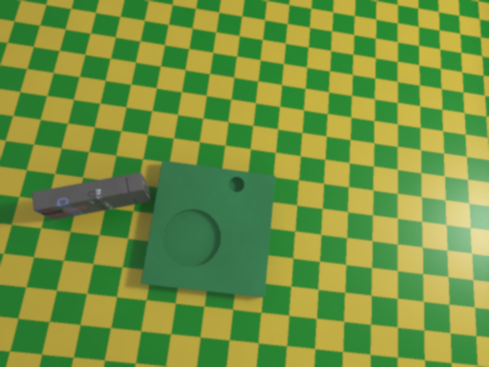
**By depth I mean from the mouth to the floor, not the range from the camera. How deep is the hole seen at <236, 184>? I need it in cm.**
0.7

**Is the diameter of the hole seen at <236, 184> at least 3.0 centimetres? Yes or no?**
No

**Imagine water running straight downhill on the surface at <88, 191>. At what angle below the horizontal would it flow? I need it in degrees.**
0

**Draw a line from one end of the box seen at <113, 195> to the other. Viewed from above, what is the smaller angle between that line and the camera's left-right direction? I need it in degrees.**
13

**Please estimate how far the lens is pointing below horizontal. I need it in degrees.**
74

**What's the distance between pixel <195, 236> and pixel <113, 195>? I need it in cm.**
8.6

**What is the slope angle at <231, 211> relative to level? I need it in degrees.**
0

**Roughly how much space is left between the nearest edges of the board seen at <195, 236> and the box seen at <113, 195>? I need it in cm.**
0.6

